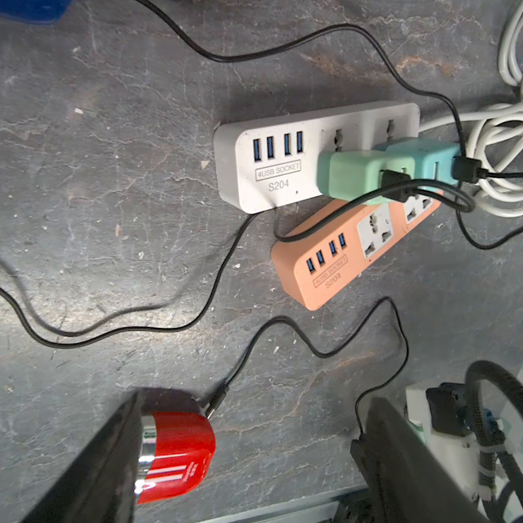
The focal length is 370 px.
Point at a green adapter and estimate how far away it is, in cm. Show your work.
Location: (415, 157)
Edges: (317, 178), (453, 157)
Apparent size = sqrt((453 - 317)^2 + (178 - 157)^2) = 138 px
Actual size: about 8.8 cm
Distance from the camera = focal length * actual size / apparent size = 370 * 8.8 / 138 = 23.6 cm
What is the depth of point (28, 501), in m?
0.234
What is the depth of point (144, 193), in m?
0.220
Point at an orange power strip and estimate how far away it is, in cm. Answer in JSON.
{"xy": [317, 263], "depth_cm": 26.5}
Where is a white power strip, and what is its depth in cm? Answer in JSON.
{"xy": [266, 152], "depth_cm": 22.0}
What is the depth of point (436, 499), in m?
0.063
